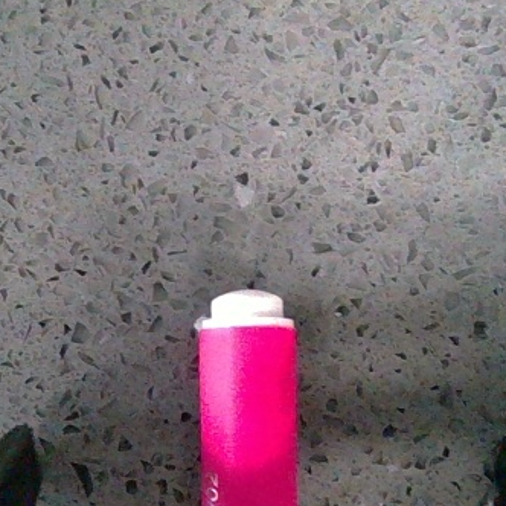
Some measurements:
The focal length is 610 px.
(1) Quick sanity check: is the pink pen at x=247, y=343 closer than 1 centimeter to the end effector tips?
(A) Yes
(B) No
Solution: (B) No
